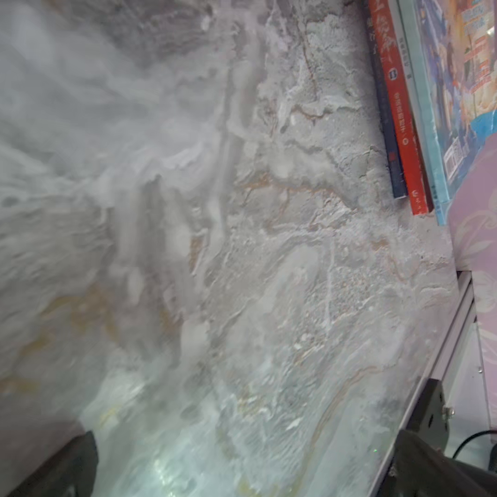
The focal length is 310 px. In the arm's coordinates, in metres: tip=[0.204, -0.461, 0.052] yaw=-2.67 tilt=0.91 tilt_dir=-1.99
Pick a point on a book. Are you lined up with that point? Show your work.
Book: pixel (382, 18)
Spot straight below the gripper: (180, 416)
Offset right in the image ≈ 0.145 m
Offset up in the image ≈ 0.221 m
Image right, in the arm's axes = (cos(yaw), sin(yaw)) = (cos(-2.67), sin(-2.67)) = (-0.891, -0.454)
Image up, in the arm's axes = (-sin(yaw), cos(yaw)) = (0.454, -0.891)
Move = offset right × image right + offset up × image up = 0.145 × (-0.891, -0.454) + 0.221 × (0.454, -0.891) = (-0.029, -0.263) m
Goal = tip + move = (0.204, -0.461) + (-0.029, -0.263) = (0.175, -0.724) m
Length of the move = √((-0.029)² + (-0.263)²) = 0.265 m
Lined up (within 0.02 m)? 0.265 ≥ 0.02, so no
